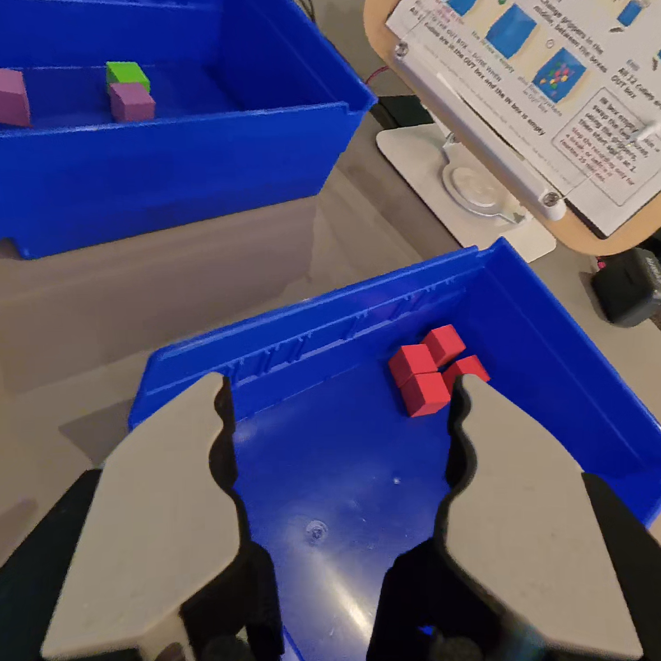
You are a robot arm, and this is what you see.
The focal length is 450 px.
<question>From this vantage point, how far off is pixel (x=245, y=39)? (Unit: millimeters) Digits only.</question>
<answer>488</answer>
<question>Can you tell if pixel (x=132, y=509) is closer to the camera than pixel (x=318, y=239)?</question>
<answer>yes</answer>
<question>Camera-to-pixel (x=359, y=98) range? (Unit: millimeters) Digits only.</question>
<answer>412</answer>
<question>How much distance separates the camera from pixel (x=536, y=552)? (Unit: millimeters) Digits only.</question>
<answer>68</answer>
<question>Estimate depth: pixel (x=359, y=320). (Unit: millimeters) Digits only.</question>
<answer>300</answer>
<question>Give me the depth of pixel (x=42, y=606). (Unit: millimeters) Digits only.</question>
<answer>60</answer>
